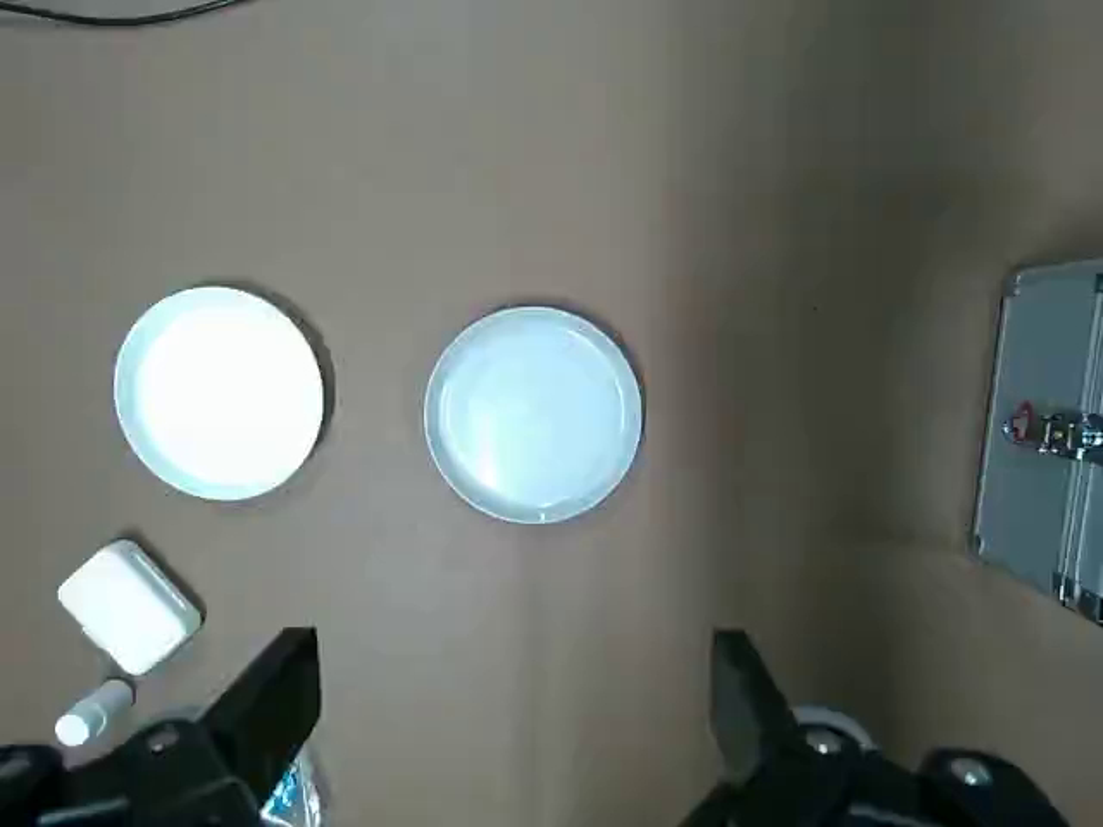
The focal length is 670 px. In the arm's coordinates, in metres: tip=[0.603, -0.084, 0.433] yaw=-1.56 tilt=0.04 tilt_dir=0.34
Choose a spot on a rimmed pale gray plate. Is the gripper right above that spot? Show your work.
Rimmed pale gray plate: at (531, 412)
Going straight down, the gripper lands at: (559, 435)
Gap right in the image ≈ -0.024 m
Gap up in the image ≈ 0.020 m
Image right, in the arm's axes = (cos(yaw), sin(yaw)) = (cos(-1.56), sin(-1.56)) = (0.011, -1.000)
Image up, in the arm's axes = (-sin(yaw), cos(yaw)) = (1.000, 0.011)
Move = gap right * image right + gap up * image up = -0.024 * (0.011, -1.000) + 0.020 * (1.000, 0.011) = (0.020, 0.024) m
New position = tip + move = (0.603, -0.084) + (0.020, 0.024) = (0.623, -0.060) m
Length of the move = sqrt(0.020^2 + 0.024^2) = 0.031 m
Lined up (within 0.02 m)? 0.031 >= 0.02, so no
